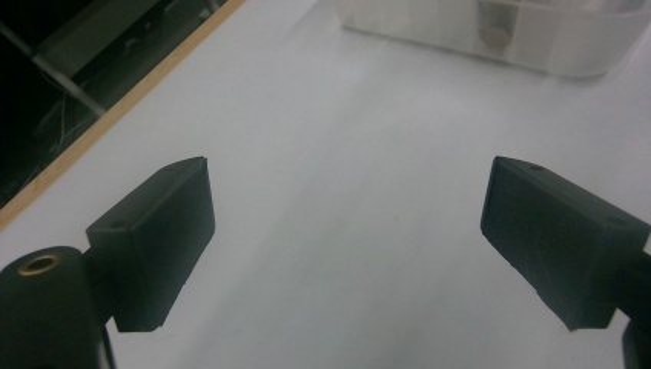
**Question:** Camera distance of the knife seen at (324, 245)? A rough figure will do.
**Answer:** This image doesn't seem to have a knife in it.

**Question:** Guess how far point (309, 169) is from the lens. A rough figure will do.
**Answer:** 24 cm.

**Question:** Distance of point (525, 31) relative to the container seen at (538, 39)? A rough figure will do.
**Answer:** 1 cm.

